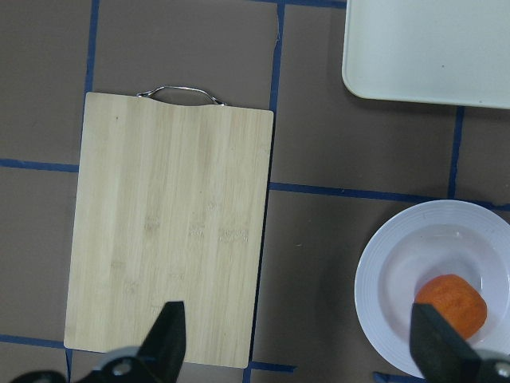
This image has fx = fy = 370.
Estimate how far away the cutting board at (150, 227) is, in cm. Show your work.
True size ≈ 24.2 cm
Opposite edges: (75, 220), (260, 239)
Size in pixels = sqrt((260 - 75)^2 + (239 - 220)^2) = 186 px
Depth = focal length * true size / size in pixels = 370 * 24.2 / 186 = 48.1 cm
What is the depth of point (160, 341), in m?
0.12
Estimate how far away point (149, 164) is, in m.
0.47
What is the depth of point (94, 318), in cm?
48.2
